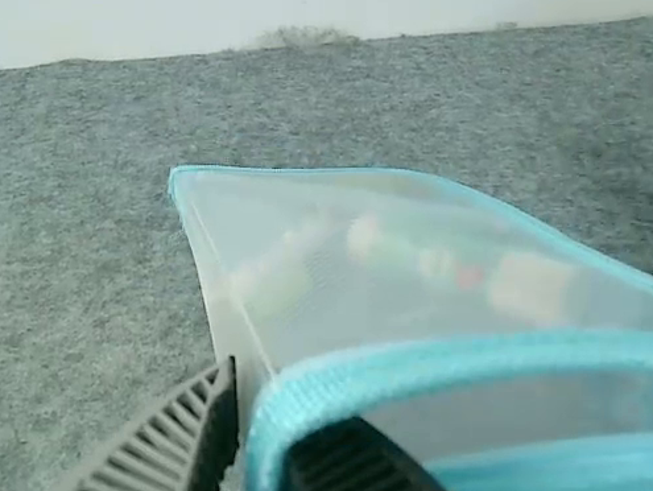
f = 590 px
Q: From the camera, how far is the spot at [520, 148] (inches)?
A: 12.7 inches
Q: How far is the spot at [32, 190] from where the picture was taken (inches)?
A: 11.5 inches
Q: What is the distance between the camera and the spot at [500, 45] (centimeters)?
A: 39.7 centimeters
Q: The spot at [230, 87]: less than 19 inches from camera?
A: yes
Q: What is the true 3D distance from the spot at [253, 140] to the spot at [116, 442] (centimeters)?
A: 24.5 centimeters
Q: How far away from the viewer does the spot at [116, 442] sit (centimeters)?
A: 9.6 centimeters
